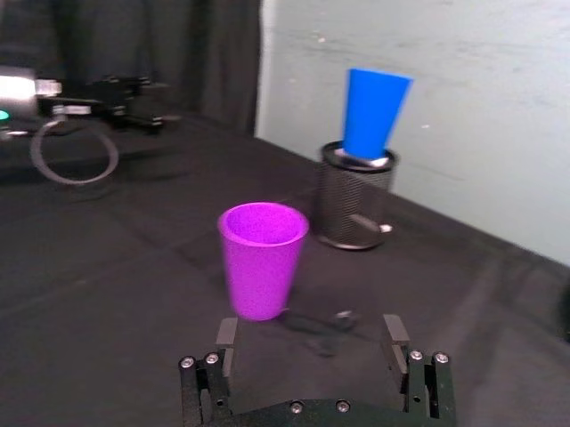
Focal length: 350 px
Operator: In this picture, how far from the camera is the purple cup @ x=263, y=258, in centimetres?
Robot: 24.4
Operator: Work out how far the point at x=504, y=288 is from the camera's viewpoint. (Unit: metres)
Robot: 0.357
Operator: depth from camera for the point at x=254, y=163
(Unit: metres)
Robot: 0.600
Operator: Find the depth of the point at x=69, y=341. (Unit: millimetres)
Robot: 252
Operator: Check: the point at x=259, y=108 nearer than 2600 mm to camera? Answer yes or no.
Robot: yes
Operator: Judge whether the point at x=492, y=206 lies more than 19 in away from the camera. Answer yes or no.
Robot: yes
